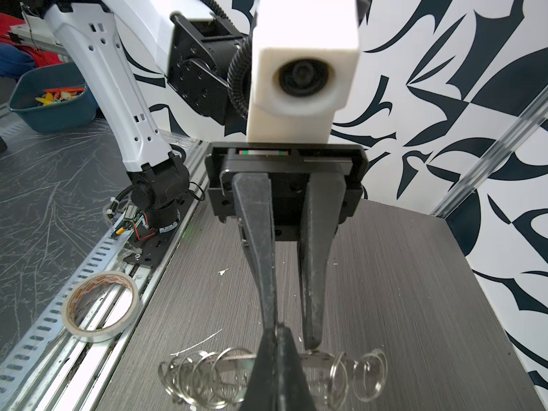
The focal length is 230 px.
Query: Not the pixel distance, the real one: how far is the point at (269, 214) from the point at (44, 156)? Answer in metres. Just the number.
Result: 0.677
Query: Can you tell me whether the point at (88, 79) or the point at (394, 369) is closer to the camera?
Result: point at (88, 79)
Query: Guess how far the point at (269, 214) is from the lens. Answer in metres. Just the number.
Result: 0.120
Query: The point at (61, 306) vs the point at (438, 304), which is nearer the lens?
Result: point at (61, 306)
Query: What's the camera's distance to the point at (107, 107)? Answer in metres. Just the number.
Result: 0.324
Query: How far does the camera sit from the point at (44, 156)? Answer in metres. Just the number.
Result: 0.534
Query: What is the distance between the point at (88, 79) and the point at (107, 107), measured point to point? Answer in metres. Just the number.
Result: 0.035
